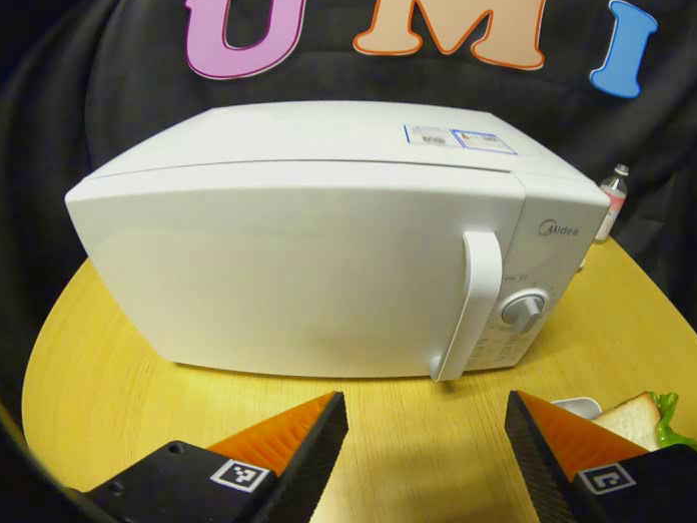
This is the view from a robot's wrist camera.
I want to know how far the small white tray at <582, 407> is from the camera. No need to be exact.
9 in

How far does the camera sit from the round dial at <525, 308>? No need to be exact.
9 in

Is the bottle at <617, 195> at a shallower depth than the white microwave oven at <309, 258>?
no

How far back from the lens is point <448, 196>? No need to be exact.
7 in

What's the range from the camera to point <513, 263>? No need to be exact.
8 in

